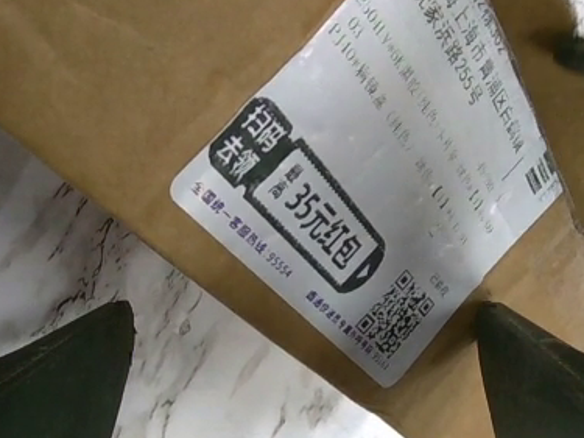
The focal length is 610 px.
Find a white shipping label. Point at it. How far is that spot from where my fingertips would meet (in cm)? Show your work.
Where the fingertips would meet: pixel (300, 316), depth ≈ 14.9 cm
White shipping label: pixel (382, 170), depth ≈ 10.4 cm
Forward = object depth − fingertip depth = 10.4 − 14.9 = -4.5 cm
Right of the fingertips ≈ 1.6 cm
Down from the fingertips ≈ -3.0 cm
Total distance = √(forward² + right² + down²) = √((-4.5)² + 1.6² + (-3.0)²) = 5.6 cm
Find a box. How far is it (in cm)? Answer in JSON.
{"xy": [116, 7], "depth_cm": 7.2}
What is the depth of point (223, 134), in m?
0.09
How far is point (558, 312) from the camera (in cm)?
16.0
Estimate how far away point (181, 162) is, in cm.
8.5
